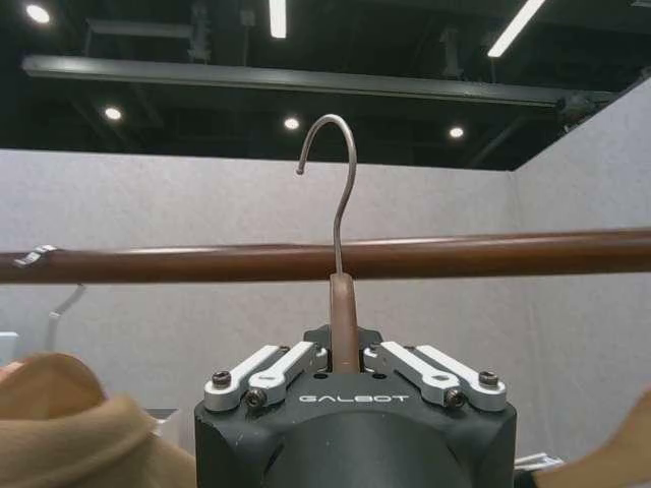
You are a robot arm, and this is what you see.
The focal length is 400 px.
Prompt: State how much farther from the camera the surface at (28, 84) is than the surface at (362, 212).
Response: 1.96 m

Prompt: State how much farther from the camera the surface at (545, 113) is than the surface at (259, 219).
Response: 1.94 m

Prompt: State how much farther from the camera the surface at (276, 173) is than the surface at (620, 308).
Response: 0.58 m

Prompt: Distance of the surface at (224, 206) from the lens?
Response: 1.97 m

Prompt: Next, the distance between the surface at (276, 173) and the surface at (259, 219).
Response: 0.25 m

